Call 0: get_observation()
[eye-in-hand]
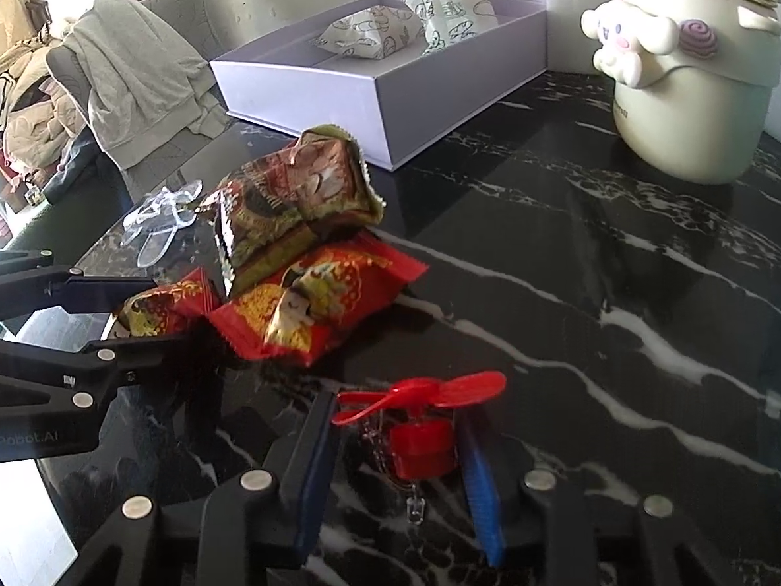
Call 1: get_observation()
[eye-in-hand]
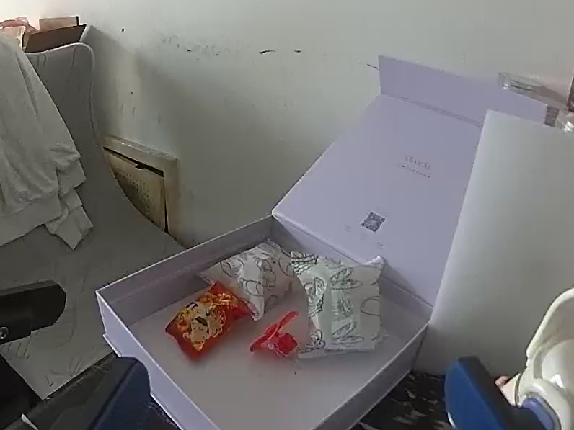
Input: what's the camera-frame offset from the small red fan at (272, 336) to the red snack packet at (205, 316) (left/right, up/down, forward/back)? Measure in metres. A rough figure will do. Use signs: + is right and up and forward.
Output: [-0.06, 0.02, 0.01]
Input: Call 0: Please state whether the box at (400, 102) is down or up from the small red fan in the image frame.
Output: up
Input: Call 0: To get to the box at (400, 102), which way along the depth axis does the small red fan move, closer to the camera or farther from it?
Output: farther
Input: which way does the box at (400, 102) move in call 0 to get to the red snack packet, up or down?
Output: down
